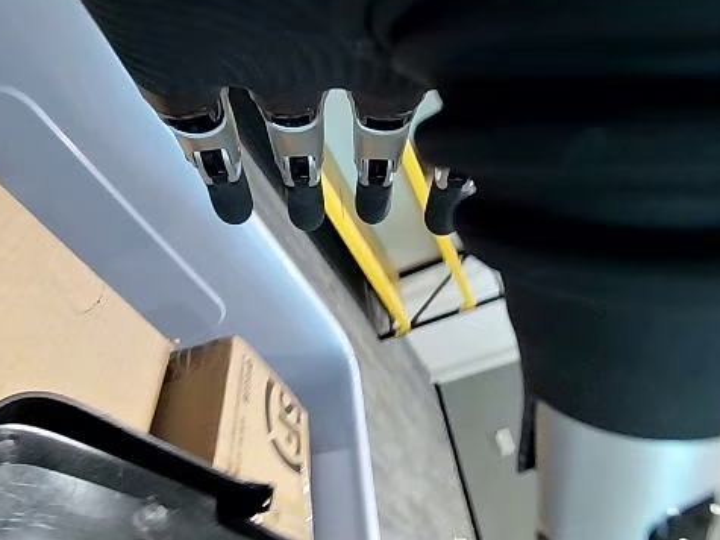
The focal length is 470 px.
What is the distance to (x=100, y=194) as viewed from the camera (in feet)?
1.120

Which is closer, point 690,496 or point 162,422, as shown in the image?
point 690,496

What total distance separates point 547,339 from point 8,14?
35.3 cm

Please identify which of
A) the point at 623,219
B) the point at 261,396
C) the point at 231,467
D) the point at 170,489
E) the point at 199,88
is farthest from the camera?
the point at 261,396

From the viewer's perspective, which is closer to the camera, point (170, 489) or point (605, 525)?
point (605, 525)

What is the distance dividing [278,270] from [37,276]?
0.616 ft

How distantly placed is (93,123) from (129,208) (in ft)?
0.199

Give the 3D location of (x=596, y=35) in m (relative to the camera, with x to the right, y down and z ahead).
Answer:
(0.022, -0.022, 0.049)

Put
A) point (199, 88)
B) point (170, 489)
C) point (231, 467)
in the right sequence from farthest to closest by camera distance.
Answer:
point (231, 467)
point (170, 489)
point (199, 88)

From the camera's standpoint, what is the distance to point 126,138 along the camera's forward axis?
0.329 meters

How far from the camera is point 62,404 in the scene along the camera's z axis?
0.610 feet

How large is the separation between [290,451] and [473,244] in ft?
1.103

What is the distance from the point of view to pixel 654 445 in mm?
61

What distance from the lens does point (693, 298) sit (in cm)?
5.2

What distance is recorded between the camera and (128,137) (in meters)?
0.328

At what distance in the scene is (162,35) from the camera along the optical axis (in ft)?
0.253

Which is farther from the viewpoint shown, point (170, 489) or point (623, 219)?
point (170, 489)

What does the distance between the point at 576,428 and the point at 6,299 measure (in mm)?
264

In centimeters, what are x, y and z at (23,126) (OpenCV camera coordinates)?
(-21.9, -9.3, 31.0)

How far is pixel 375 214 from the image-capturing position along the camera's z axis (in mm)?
189

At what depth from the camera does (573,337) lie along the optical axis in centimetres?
6.1

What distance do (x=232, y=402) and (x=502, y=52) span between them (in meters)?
0.301

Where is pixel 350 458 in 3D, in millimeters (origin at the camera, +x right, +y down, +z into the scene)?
(-8, 181, 439)
